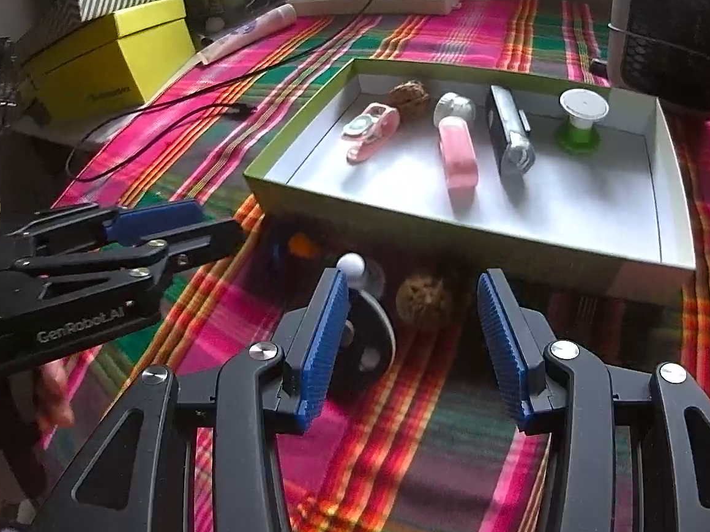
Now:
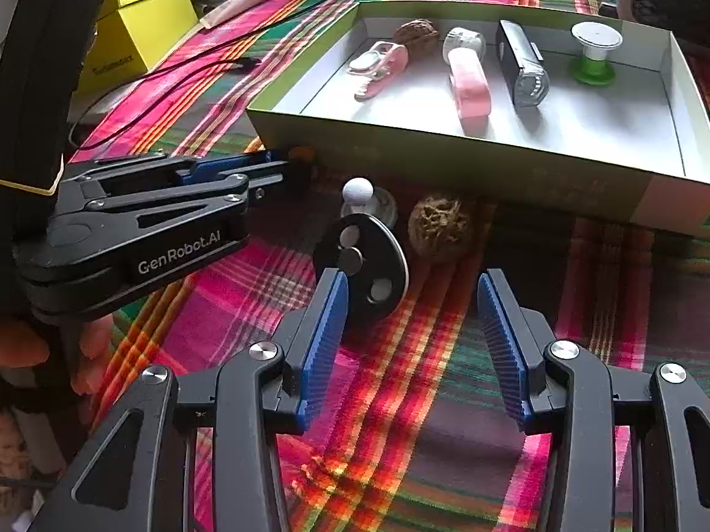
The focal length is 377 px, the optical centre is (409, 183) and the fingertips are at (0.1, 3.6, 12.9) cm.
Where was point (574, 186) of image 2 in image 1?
[552, 266]
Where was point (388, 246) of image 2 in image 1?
[377, 318]
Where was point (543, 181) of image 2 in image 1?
[523, 259]
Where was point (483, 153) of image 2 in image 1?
[468, 234]
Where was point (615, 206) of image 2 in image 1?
[590, 282]
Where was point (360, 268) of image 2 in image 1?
[351, 340]
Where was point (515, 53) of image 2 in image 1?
[503, 125]
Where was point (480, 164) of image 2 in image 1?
[465, 241]
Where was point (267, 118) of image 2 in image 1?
[259, 184]
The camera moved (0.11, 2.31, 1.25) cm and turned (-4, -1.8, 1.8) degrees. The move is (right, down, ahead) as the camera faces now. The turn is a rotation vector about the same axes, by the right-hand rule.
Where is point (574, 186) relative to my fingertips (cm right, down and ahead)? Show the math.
Same point in image 1: (552, 266)
Lens distortion: too large to triangulate
Depth by eye ≈ 14.7 cm
Right of the camera ≈ 6.9 cm
Down from the camera ≈ 0.1 cm
From the fingertips = (right, down, depth) - fingertips = (6.9, 0.1, 14.7) - (0.1, 3.6, 12.9) = (6.8, -3.5, 1.8) cm
Between the fingers? no
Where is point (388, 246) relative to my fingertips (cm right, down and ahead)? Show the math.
Same point in image 1: (377, 318)
Lens distortion: too large to triangulate
Depth by eye ≈ 14.0 cm
Right of the camera = (x - centre x) · depth / focal length = (388 - 409) · 14.0 / 377 = -0.8 cm
Down from the camera = (y - centre y) · depth / focal length = (246 - 183) · 14.0 / 377 = 2.3 cm
From the fingertips = (right, down, depth) - fingertips = (-0.8, 2.3, 14.0) - (0.1, 3.6, 12.9) = (-0.9, -1.3, 1.1) cm
Between the fingers? maybe
